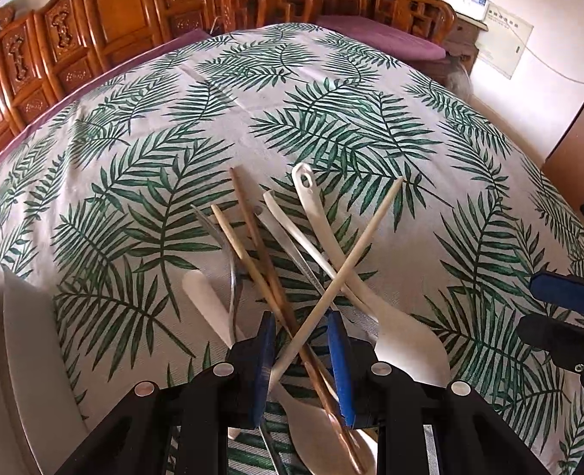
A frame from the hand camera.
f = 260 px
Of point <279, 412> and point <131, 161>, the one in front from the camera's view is point <279, 412>.
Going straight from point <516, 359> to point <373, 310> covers 118 mm.
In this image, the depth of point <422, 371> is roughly 100 mm.
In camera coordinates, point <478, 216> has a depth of 174 mm.
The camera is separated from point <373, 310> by 124 mm.
